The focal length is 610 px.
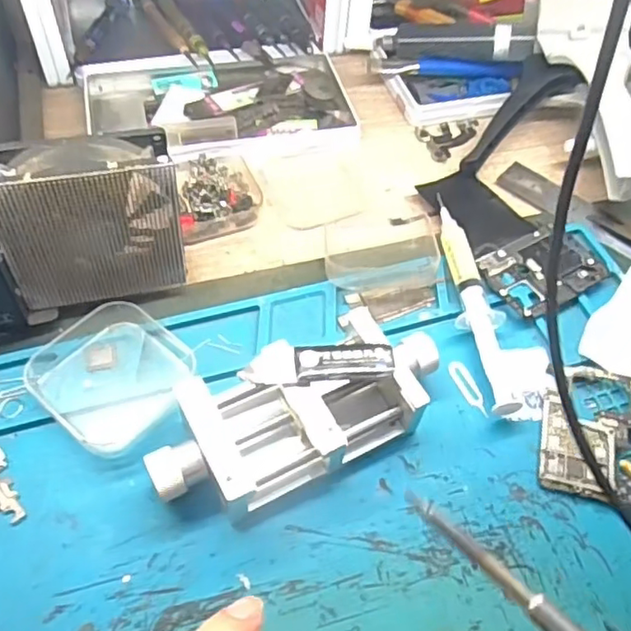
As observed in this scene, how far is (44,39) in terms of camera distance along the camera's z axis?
396mm

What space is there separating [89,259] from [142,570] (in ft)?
0.47

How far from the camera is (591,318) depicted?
33.2 centimetres

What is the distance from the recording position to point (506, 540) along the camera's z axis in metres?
0.26

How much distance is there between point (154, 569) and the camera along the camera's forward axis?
24.7cm

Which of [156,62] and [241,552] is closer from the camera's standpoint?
[241,552]

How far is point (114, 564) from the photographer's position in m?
0.25

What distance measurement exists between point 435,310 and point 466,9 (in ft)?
0.92

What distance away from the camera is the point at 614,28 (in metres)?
0.20

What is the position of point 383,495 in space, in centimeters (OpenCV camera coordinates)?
(3.0, 8.0, 27.1)

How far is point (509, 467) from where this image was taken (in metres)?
0.28

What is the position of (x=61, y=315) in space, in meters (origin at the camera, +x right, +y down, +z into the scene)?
(-0.128, 0.000, 0.309)

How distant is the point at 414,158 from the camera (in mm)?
412

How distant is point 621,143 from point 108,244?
0.985ft

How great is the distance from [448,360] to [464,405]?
0.03 m

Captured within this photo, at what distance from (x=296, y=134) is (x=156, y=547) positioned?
274 millimetres

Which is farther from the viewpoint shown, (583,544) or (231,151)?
(231,151)

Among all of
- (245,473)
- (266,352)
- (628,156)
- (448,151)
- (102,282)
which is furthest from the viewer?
(448,151)

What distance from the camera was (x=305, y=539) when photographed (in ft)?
0.85

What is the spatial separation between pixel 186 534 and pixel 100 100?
0.992 feet

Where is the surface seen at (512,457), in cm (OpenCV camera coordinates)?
(9.3, 6.7, 28.7)

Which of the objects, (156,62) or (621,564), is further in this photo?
(156,62)

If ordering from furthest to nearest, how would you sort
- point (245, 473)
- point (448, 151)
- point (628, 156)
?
point (448, 151), point (628, 156), point (245, 473)
